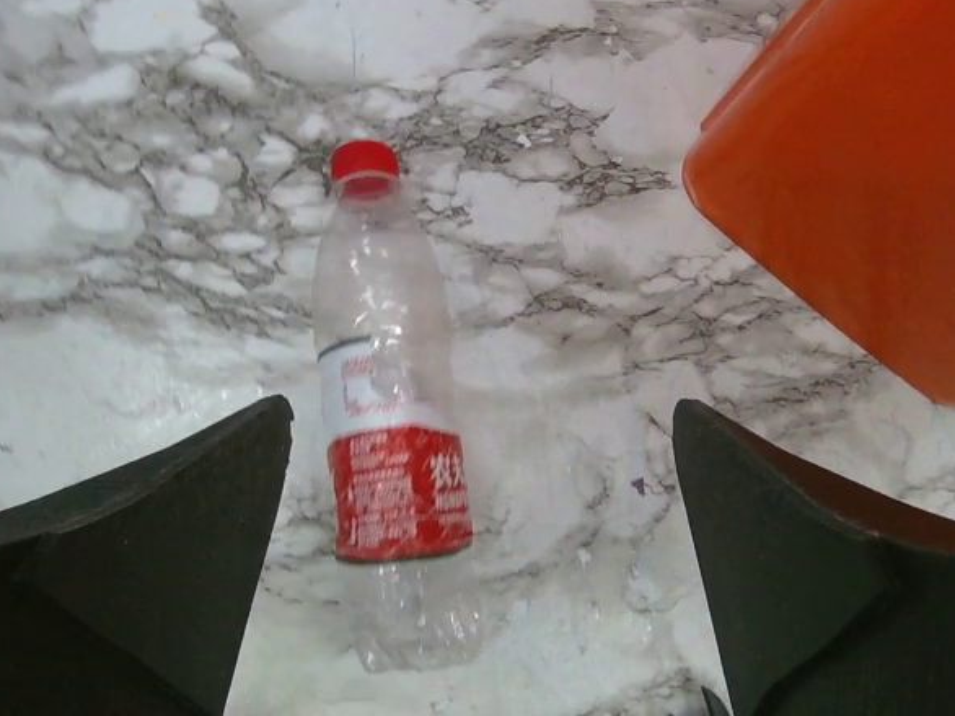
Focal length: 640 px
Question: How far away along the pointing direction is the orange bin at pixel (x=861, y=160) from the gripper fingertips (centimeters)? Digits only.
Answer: 14.4

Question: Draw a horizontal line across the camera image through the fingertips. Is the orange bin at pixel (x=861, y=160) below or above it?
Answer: above

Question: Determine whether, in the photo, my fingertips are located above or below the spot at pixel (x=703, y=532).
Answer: above

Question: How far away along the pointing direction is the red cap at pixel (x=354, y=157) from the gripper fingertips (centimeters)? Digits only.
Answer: 18.4

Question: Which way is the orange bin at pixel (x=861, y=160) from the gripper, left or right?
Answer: right

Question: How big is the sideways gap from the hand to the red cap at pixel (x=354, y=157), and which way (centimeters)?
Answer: left by 6.9

